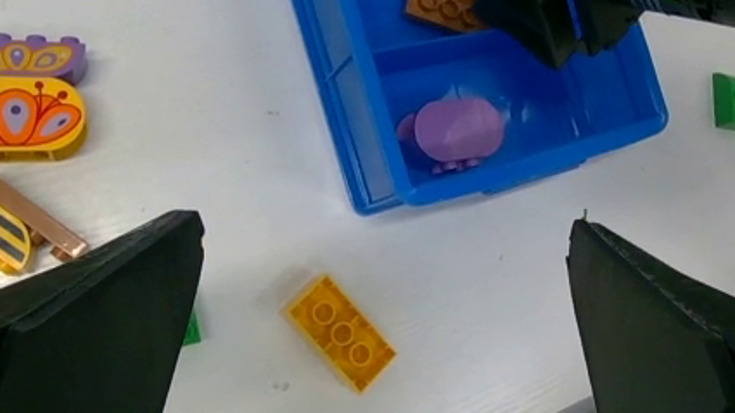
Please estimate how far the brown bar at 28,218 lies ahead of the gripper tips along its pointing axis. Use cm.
Approximately 10.0 centimeters
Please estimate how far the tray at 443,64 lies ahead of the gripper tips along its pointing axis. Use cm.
Approximately 26.2 centimeters
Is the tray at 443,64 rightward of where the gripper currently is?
Yes
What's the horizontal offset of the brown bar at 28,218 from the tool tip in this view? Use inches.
Left: 7.0 inches
